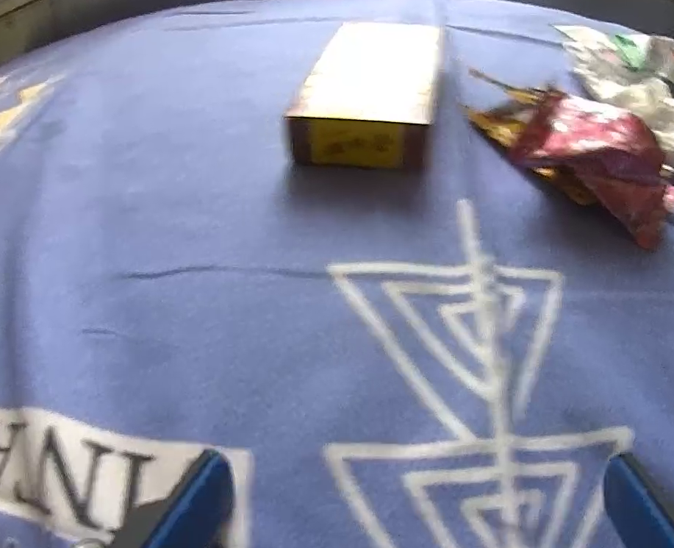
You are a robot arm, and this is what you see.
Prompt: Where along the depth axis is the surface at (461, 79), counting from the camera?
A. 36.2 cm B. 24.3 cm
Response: B. 24.3 cm

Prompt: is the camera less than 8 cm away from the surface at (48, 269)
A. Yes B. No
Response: B. No

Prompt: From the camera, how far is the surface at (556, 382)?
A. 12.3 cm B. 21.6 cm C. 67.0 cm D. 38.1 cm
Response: A. 12.3 cm

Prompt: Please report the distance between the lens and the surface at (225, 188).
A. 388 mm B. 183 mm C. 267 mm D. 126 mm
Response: B. 183 mm

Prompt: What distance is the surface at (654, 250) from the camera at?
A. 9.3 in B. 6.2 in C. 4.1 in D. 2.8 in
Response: B. 6.2 in

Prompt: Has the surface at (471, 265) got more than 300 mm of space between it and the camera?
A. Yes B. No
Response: B. No

